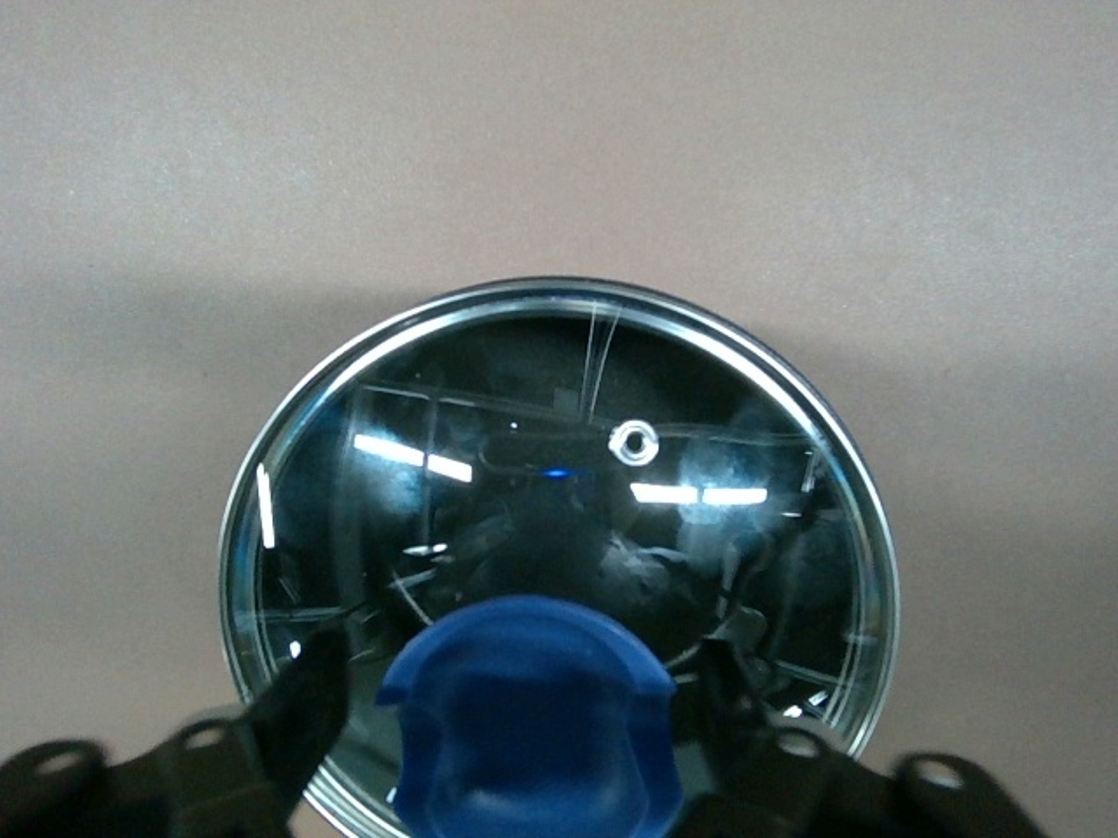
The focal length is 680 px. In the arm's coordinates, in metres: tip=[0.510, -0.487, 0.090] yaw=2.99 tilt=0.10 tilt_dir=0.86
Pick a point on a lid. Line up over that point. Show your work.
Lid: at (587, 444)
Where the gripper would land: (521, 682)
Error right in the picture ≈ 0.016 m
Error up in the picture ≈ 0.058 m
Picture right, in the arm's axes = (cos(yaw), sin(yaw)) = (cos(2.99), sin(2.99)) = (-0.989, 0.151)
Picture up, in the arm's axes = (-sin(yaw), cos(yaw)) = (-0.151, -0.989)
Move = error right * picture right + error up * picture up = 0.016 * (-0.989, 0.151) + 0.058 * (-0.151, -0.989) = (-0.025, -0.055) m
Target = tip + move = (0.510, -0.487) + (-0.025, -0.055) = (0.485, -0.542) m
Distance to move = sqrt((-0.025)^2 + (-0.055)^2) = 0.060 m
Lined up before moving (within 0.02 m)? 0.060 >= 0.02, so no
